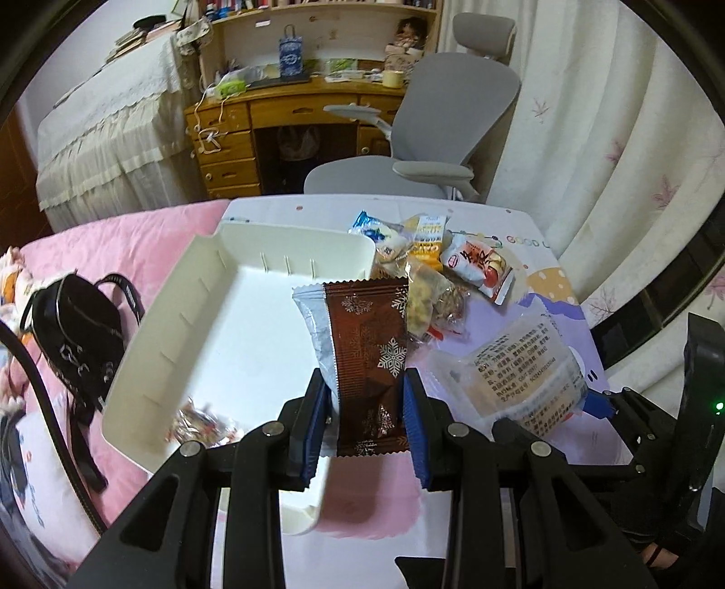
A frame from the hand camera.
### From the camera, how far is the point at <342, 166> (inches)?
37.5 inches.

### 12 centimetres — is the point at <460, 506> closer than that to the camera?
Yes.

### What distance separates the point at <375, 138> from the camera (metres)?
1.103 metres.

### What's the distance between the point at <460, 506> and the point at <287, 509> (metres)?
0.255 metres.

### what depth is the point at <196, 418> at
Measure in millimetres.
250 millimetres.

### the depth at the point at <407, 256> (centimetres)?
33.4 centimetres.

